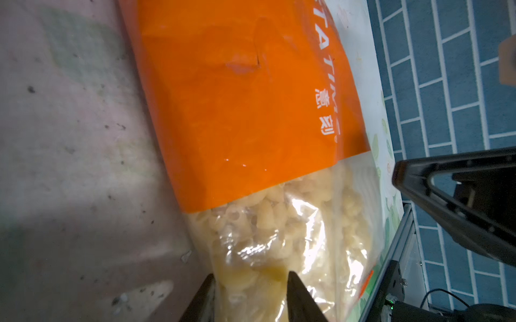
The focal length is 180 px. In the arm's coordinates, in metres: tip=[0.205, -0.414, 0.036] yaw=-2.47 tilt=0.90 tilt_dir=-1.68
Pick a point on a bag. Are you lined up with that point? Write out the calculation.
Bag: pixel (246, 76)
Going straight down, the gripper lands at: (249, 280)
Offset right in the image: about -0.017 m
Offset up in the image: about 0.091 m
Image right, in the arm's axes = (cos(yaw), sin(yaw)) = (cos(-2.47), sin(-2.47)) = (-0.783, -0.622)
Image up, in the arm's axes = (-sin(yaw), cos(yaw)) = (0.622, -0.783)
Move = offset right * image right + offset up * image up = -0.017 * (-0.783, -0.622) + 0.091 * (0.622, -0.783) = (0.070, -0.061) m
Goal = tip + move = (0.205, -0.414) + (0.070, -0.061) = (0.275, -0.475) m
Length of the move = sqrt(0.070^2 + (-0.061)^2) = 0.093 m
Lined up (within 0.02 m)? 0.093 >= 0.02, so no
